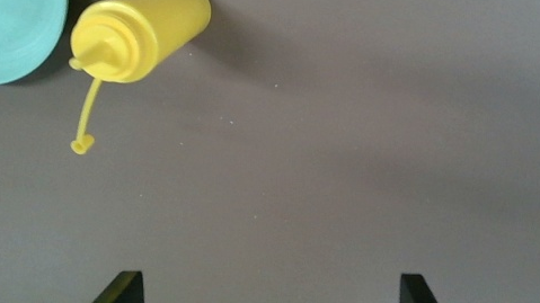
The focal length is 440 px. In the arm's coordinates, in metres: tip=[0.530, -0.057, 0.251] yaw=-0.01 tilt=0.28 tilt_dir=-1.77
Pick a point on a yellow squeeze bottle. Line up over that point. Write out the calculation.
Yellow squeeze bottle: at (125, 35)
Going straight down, the gripper lands at: (304, 85)
Gap right in the picture ≈ -0.090 m
Gap up in the picture ≈ 0.073 m
Picture right, in the arm's axes = (cos(yaw), sin(yaw)) = (cos(-0.01), sin(-0.01)) = (1.000, -0.010)
Picture up, in the arm's axes = (-sin(yaw), cos(yaw)) = (0.010, 1.000)
Move = gap right × picture right + gap up × picture up = -0.090 × (1.000, -0.010) + 0.073 × (0.010, 1.000) = (-0.089, 0.074) m
Target = tip + move = (0.530, -0.057) + (-0.089, 0.074) = (0.441, 0.017) m
Distance to move = √((-0.089)² + 0.074²) = 0.116 m
Lined up already (within 0.02 m)? 0.116 ≥ 0.02, so no
